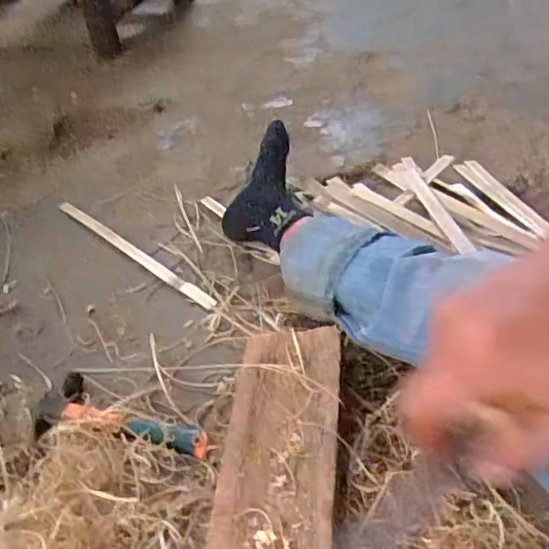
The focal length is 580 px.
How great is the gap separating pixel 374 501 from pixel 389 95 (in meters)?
0.959

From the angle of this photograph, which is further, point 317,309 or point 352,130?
point 352,130

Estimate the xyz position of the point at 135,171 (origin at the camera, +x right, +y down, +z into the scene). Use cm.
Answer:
(-26.1, -19.3, 109.1)

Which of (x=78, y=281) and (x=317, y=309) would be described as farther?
(x=78, y=281)

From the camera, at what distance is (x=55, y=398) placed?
675mm

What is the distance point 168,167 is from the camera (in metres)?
1.085

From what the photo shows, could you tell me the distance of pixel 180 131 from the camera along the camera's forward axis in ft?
4.199

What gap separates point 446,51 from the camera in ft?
4.287

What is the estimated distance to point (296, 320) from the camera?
77.0cm

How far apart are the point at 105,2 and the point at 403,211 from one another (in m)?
1.337

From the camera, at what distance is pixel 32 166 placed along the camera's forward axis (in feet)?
3.756

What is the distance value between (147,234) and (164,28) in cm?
112.0

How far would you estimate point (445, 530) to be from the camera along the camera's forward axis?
53.3 centimetres

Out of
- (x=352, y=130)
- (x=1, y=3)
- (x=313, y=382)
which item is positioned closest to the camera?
(x=313, y=382)

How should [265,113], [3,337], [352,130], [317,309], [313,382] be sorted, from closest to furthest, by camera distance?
[313,382], [317,309], [3,337], [352,130], [265,113]

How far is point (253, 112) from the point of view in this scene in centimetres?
127.4

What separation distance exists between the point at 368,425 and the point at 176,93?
92.4cm

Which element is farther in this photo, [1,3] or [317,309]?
[1,3]

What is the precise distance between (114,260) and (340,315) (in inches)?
15.51

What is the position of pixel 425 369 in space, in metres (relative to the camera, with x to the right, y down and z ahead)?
(0.066, 0.041, 0.252)

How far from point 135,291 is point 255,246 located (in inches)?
7.48

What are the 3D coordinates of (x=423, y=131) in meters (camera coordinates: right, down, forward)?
(0.288, -0.276, 1.122)

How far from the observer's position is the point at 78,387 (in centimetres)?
70.9
